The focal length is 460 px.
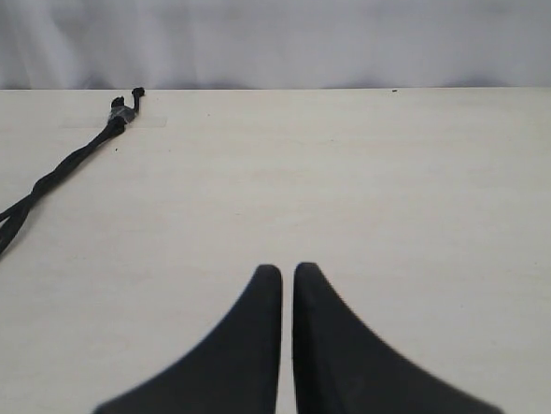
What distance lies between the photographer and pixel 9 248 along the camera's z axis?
1.357 feet

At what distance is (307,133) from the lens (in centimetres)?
57.8

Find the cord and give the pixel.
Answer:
(59, 171)

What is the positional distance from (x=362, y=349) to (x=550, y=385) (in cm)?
28.9

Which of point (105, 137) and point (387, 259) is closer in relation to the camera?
point (387, 259)

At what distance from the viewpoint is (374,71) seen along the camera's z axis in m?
0.678

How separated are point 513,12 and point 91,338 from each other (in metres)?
0.641

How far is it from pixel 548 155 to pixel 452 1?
24.5cm

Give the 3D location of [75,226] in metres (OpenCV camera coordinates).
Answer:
(-0.189, 0.018, 0.436)

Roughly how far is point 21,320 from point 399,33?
1.871 feet

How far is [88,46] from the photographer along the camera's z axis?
669 mm

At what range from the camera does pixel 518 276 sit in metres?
0.377

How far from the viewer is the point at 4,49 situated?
0.677 metres

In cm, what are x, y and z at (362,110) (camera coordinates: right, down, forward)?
(12.0, -13.2, 62.8)

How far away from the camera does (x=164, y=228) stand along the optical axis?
16.99 inches

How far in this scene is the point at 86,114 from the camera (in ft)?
2.074

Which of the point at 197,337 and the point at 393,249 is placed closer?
the point at 197,337
